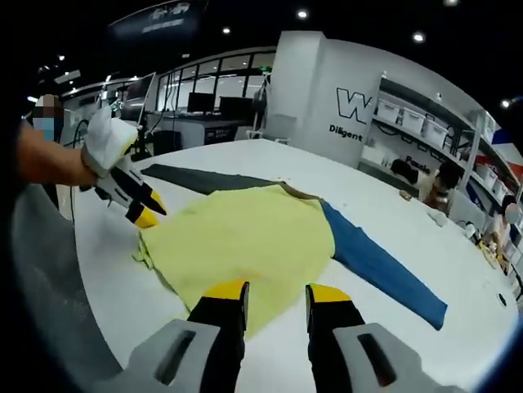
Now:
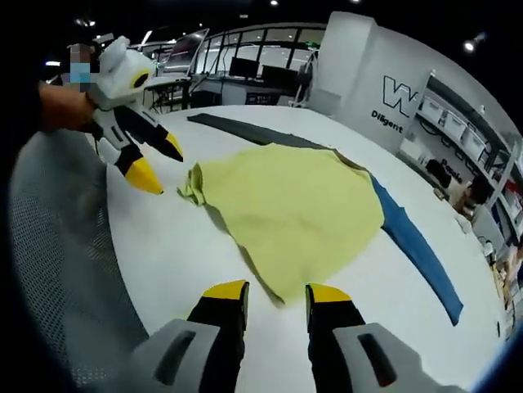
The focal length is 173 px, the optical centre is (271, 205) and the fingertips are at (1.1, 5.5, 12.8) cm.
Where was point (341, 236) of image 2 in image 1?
[287, 278]
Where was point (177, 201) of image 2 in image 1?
[131, 267]
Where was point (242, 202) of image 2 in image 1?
[187, 263]
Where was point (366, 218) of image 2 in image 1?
[315, 251]
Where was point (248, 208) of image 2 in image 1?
[190, 268]
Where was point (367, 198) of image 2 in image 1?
[317, 228]
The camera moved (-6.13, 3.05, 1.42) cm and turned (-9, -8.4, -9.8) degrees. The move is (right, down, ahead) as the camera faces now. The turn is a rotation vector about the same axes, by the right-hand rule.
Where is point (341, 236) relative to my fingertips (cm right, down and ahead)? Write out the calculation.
Match in image 1: (287, 278)
Lens distortion: too large to triangulate
Depth ~ 22.1 cm
Right of the camera ~ 9.6 cm
Down from the camera ~ 4.2 cm
From the fingertips = (right, down, depth) - fingertips = (9.6, 4.2, 22.1) - (1.1, 5.5, 12.8) = (8.5, -1.3, 9.3) cm
If I closed now, would that point be between the fingertips? no
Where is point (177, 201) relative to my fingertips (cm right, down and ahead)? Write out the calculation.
Match in image 1: (131, 267)
Lens distortion: too large to triangulate
Depth ~ 20.6 cm
Right of the camera ~ -12.5 cm
Down from the camera ~ -0.5 cm
From the fingertips = (right, down, depth) - fingertips = (-12.5, -0.5, 20.6) - (1.1, 5.5, 12.8) = (-13.6, -6.0, 7.8) cm
If I closed now, would that point be between the fingertips? no
